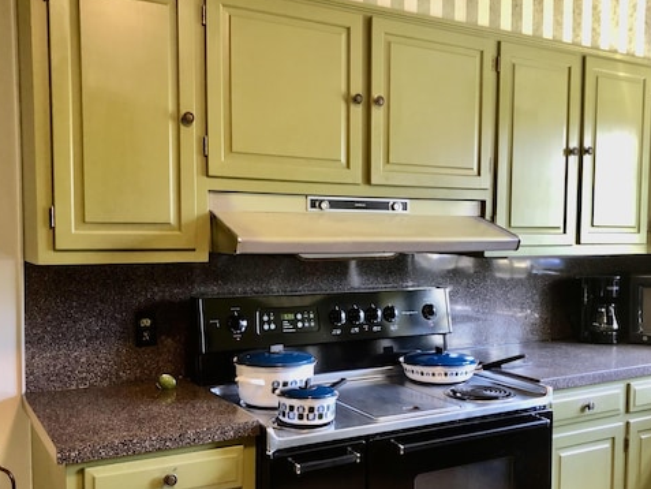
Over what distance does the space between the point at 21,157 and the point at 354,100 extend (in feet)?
3.36

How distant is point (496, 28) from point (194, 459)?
6.03 ft

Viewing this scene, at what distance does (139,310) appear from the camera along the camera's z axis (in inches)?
87.8

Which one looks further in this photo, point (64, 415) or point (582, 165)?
point (582, 165)

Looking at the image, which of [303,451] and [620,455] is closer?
[303,451]

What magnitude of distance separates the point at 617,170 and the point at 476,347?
93cm

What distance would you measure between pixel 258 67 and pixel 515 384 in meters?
1.32

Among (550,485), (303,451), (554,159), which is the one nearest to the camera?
(303,451)

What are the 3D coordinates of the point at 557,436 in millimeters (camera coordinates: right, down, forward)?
(801, 661, 2315)

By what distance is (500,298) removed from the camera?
292 centimetres

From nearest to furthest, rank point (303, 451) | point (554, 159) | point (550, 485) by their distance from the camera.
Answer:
point (303, 451), point (550, 485), point (554, 159)

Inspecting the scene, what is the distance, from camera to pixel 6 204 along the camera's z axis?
2070 millimetres

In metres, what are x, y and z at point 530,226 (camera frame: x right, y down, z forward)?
(0.78, -0.07, 2.60)

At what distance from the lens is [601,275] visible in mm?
3046

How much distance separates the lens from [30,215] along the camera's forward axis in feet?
6.48

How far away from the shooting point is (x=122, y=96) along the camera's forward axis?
192 cm

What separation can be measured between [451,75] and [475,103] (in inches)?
5.5

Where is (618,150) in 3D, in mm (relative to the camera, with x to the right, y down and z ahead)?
(1202, -383, 2791)

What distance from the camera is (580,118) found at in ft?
8.82

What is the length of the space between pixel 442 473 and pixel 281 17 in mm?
1440

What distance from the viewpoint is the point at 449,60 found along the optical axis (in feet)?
7.87

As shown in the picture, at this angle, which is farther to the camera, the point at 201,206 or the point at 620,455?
the point at 620,455

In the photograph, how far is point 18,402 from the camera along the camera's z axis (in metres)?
2.07
